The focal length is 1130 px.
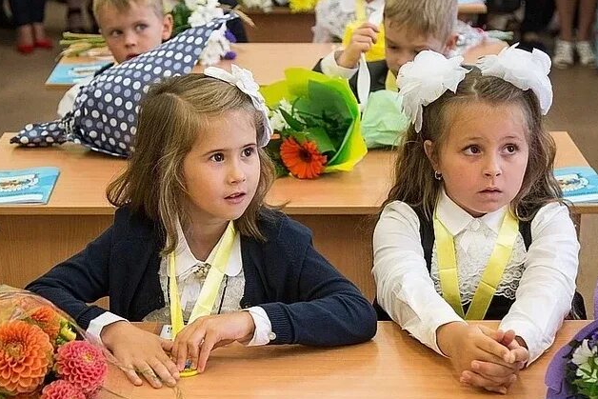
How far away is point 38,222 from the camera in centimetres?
263

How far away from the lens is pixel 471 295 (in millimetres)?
2073

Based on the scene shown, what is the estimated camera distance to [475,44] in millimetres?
3775

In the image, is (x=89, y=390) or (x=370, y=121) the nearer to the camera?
(x=89, y=390)

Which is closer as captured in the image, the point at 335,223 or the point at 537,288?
the point at 537,288

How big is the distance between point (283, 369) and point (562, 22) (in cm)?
555

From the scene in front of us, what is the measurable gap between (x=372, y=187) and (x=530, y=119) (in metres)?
0.64

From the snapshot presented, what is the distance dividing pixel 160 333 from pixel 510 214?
677mm

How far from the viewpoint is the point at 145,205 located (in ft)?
6.45

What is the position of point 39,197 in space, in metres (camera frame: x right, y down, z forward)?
(-0.58, 0.00, 2.53)

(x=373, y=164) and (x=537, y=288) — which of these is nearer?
(x=537, y=288)

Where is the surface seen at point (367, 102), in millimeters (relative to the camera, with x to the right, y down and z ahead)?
(175, -250, 2908)

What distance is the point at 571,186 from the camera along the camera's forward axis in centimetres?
254

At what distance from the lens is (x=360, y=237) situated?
265 cm

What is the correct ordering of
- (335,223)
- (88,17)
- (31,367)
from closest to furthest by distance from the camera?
(31,367), (335,223), (88,17)

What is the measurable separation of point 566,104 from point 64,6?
419 centimetres

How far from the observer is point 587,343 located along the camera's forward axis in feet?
5.07

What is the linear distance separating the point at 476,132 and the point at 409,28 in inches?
40.1

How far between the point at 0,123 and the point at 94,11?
244cm

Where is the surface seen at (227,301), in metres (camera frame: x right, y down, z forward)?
(-0.13, 0.18, 1.97)

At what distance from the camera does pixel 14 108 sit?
597 centimetres

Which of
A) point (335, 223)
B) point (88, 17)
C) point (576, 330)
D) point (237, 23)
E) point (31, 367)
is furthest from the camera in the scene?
point (88, 17)

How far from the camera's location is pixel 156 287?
6.50ft
